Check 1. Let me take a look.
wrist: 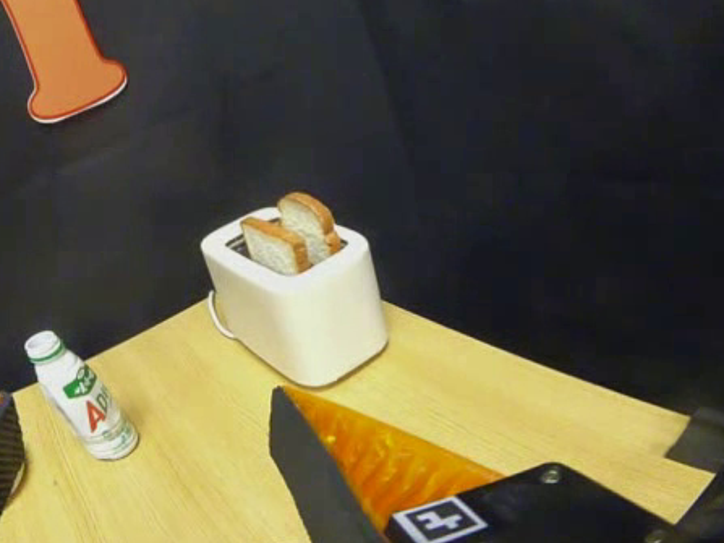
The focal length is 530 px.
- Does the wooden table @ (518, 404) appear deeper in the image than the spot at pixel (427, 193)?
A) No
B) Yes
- A
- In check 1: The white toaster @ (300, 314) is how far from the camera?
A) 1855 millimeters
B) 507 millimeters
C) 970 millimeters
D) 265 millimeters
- B
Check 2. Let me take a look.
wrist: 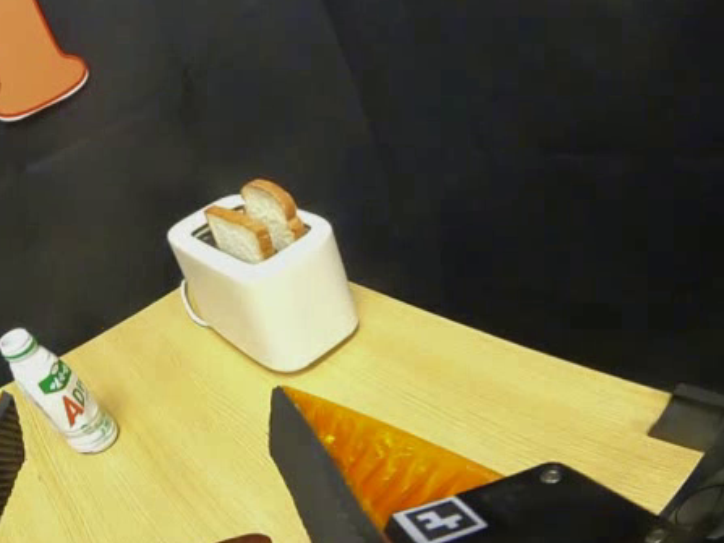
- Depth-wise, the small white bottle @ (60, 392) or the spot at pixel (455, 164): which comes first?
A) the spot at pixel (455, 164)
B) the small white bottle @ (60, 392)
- B
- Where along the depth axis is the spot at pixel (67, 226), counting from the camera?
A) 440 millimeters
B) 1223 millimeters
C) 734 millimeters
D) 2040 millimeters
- C
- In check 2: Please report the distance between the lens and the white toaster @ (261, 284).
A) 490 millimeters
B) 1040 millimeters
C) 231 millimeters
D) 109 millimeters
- A
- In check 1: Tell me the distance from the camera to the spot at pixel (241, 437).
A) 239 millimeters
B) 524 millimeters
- B
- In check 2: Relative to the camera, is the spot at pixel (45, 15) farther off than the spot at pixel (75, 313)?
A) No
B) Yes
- A
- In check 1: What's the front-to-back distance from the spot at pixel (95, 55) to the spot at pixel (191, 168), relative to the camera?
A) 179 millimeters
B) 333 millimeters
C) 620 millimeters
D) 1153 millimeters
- A
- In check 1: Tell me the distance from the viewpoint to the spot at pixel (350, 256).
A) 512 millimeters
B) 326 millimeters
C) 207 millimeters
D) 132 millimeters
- A
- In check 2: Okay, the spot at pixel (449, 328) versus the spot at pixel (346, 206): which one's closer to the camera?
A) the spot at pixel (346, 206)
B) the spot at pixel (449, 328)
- B
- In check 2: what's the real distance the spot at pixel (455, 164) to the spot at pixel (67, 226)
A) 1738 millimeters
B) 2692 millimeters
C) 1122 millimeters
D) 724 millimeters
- D
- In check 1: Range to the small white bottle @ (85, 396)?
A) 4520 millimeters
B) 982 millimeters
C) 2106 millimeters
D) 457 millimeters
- D
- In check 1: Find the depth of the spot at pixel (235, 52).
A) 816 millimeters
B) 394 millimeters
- A
